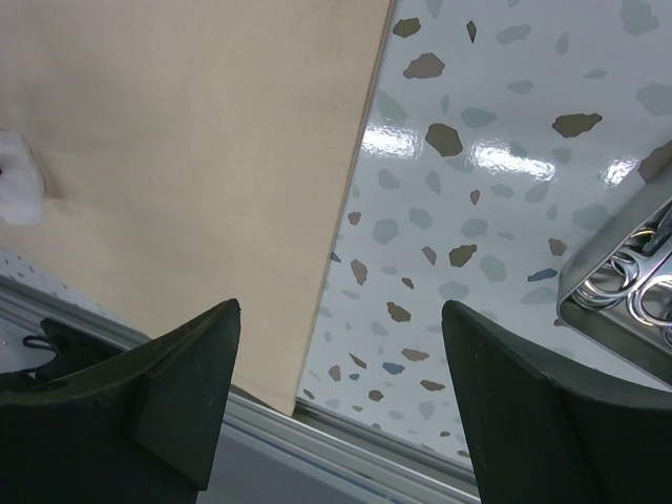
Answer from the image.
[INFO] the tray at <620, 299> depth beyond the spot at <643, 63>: 45 mm.
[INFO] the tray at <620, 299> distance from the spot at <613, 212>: 48 mm.
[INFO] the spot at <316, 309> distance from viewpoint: 329 mm.
